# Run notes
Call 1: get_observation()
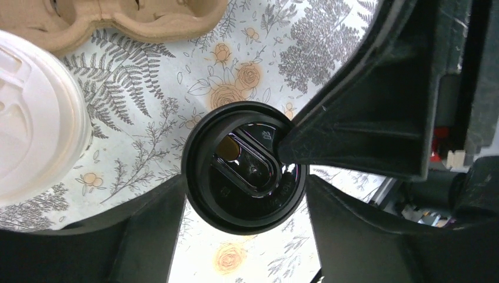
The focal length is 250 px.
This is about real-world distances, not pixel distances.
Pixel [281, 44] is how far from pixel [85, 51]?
About 20.8 cm, straight-line.
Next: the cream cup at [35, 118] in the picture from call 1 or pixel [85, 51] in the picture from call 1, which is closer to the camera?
That would be the cream cup at [35, 118] in the picture from call 1.
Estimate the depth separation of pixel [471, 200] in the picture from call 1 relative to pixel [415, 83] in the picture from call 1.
Roughly 15.8 cm farther from the camera.
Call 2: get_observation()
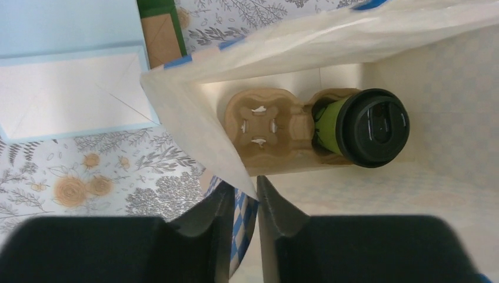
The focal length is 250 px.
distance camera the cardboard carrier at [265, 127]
Around 37.7 cm.
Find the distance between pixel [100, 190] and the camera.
Maybe 36.8 cm.
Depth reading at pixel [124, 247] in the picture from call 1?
It's 7.6 cm away.
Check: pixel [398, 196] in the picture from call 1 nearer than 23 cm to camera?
No.
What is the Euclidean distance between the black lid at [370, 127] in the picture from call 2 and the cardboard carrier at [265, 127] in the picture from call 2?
The distance is about 15.2 cm.
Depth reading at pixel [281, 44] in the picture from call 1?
Maybe 30.9 cm.
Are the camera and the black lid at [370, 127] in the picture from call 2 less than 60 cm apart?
Yes.
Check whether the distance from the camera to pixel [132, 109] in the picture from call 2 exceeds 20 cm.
Yes.
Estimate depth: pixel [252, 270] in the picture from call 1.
The camera is 29.1 cm from pixel [252, 270] in the picture from call 1.
